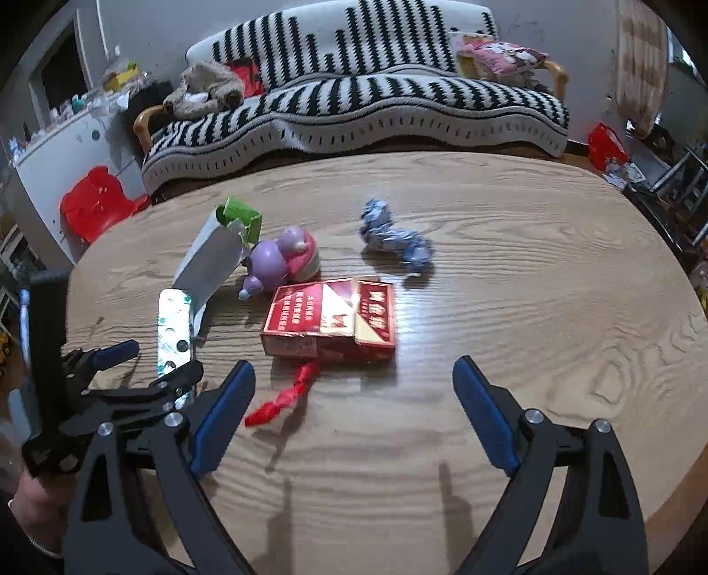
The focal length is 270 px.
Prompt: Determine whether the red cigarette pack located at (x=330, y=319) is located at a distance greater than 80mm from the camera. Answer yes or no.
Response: Yes.

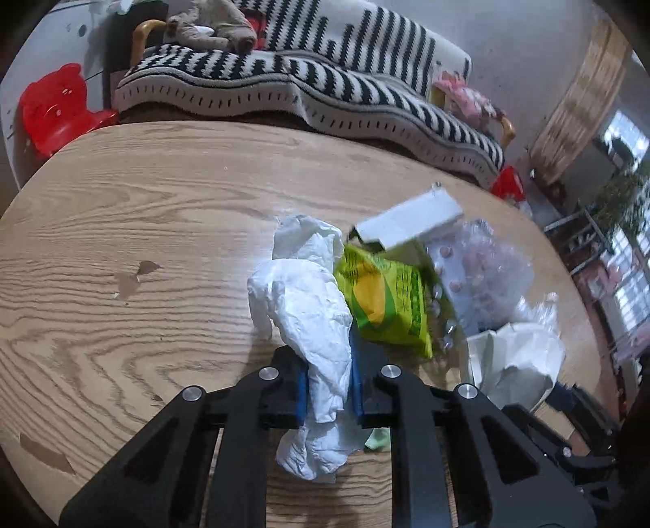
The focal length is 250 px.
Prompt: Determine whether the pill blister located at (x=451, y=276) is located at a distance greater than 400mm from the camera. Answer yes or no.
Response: No.

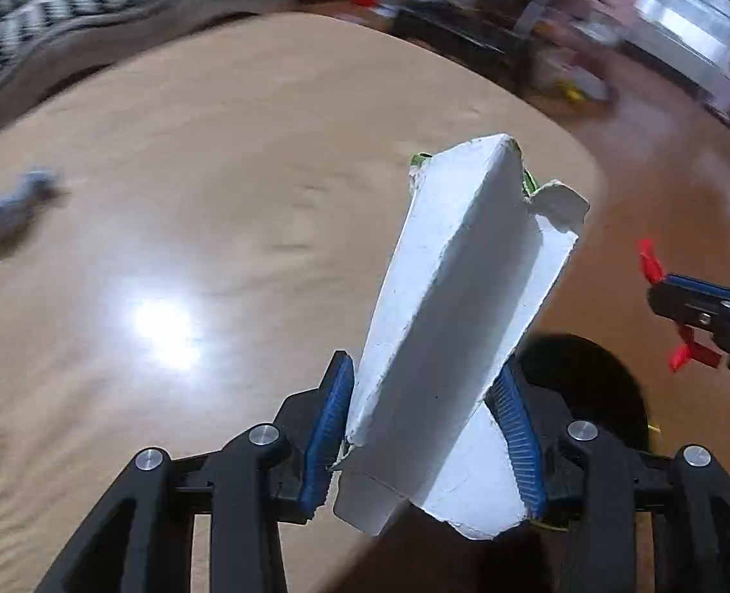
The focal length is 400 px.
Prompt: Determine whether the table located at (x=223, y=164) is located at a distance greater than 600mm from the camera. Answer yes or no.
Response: No.

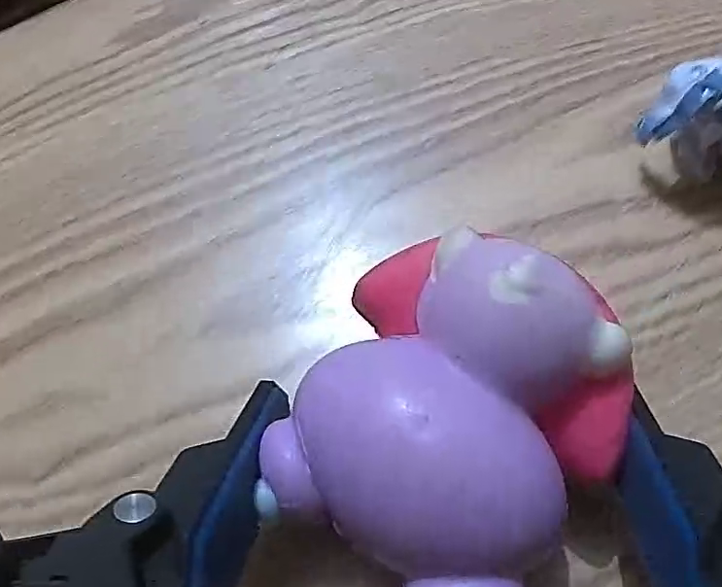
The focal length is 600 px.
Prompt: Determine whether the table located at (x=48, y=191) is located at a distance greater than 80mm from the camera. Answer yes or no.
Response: Yes.

